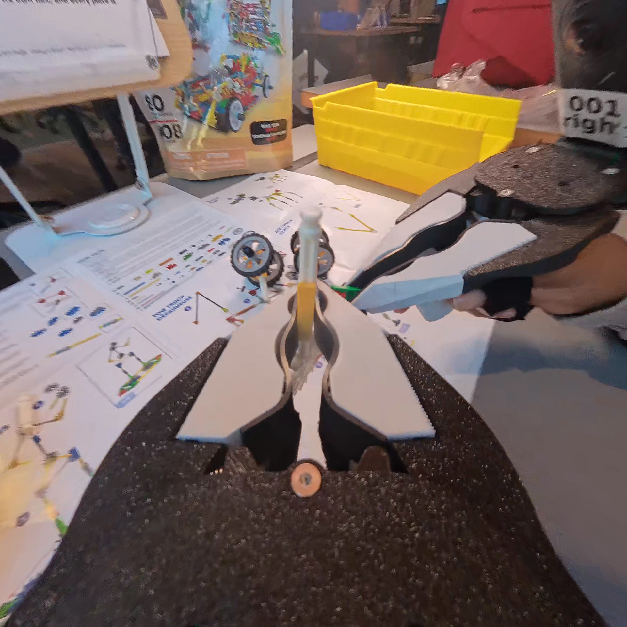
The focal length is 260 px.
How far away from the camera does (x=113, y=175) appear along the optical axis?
211.7 centimetres

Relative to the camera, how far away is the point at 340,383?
78 millimetres

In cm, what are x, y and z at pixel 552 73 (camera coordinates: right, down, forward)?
(59.7, -59.9, 65.7)

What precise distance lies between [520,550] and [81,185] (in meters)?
2.911

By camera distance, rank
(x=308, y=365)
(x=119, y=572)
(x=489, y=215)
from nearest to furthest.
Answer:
(x=119, y=572), (x=308, y=365), (x=489, y=215)

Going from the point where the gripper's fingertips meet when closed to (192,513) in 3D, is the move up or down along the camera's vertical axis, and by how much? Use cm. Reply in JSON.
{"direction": "down", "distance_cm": 5.0}

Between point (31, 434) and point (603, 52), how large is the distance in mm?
384

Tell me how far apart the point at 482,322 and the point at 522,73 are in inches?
33.33

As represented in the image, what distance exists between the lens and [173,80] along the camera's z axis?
12.44 inches

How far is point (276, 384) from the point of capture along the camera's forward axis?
77 millimetres

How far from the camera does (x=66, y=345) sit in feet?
0.776

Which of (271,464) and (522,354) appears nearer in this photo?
(271,464)

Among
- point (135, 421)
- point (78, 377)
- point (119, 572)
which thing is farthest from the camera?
point (78, 377)

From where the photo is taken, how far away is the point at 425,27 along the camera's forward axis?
9.659ft

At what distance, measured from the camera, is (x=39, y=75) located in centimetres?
22.5

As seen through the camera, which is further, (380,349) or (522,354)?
(522,354)

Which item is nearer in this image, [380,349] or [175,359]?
[380,349]

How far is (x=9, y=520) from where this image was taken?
6.14 inches

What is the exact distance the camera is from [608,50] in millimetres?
108

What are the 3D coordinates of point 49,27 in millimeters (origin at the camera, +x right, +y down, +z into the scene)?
(-234, -253, 233)

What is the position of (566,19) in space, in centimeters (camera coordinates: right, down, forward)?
(10.7, -12.4, 11.1)

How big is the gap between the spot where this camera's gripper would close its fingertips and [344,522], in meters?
0.118

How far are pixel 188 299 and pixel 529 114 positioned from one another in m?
0.652

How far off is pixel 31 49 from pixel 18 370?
276 millimetres

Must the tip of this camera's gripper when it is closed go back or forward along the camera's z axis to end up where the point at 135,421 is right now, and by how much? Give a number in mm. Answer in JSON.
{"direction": "back", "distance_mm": 86}

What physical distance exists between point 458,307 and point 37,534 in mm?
281

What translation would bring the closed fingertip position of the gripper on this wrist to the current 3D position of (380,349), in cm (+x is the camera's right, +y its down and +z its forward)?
(2.3, 2.7, -6.2)
